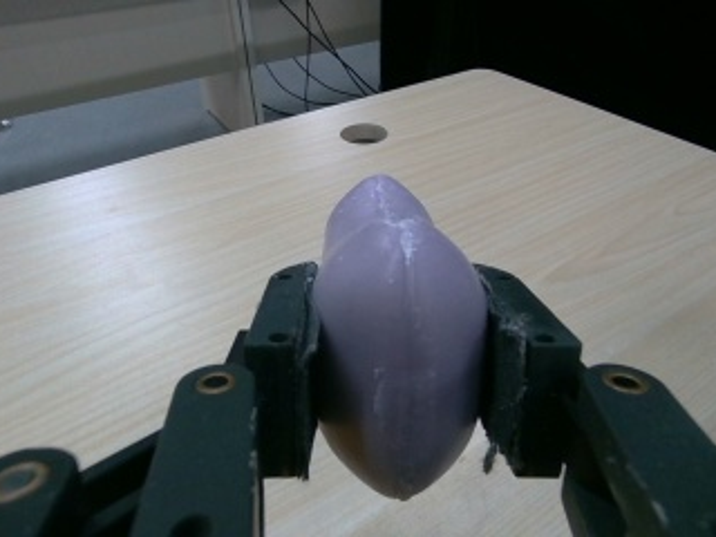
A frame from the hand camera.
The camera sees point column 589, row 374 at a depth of 0.070 m.
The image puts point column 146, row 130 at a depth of 2.561 m.
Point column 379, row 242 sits 0.081 m from the camera.
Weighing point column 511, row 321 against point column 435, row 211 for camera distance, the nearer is point column 511, row 321.
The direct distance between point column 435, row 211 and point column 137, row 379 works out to 0.256 m.
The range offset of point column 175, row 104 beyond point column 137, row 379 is 2.580 m.
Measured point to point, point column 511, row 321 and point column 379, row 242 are 0.025 m apart.
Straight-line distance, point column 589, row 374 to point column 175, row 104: 3.160 m.
